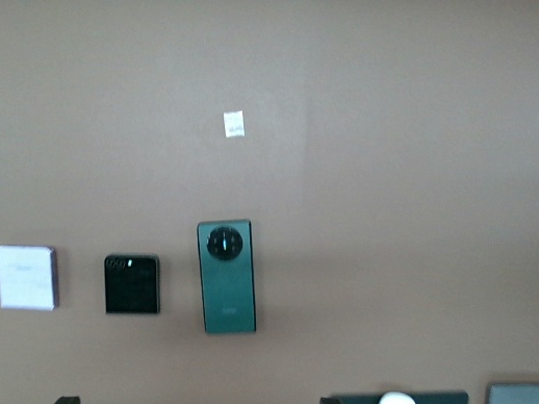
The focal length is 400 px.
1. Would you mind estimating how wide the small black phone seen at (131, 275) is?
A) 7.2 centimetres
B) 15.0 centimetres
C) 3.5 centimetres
A
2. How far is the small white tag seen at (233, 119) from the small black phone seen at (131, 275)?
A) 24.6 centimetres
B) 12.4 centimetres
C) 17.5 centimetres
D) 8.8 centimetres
A
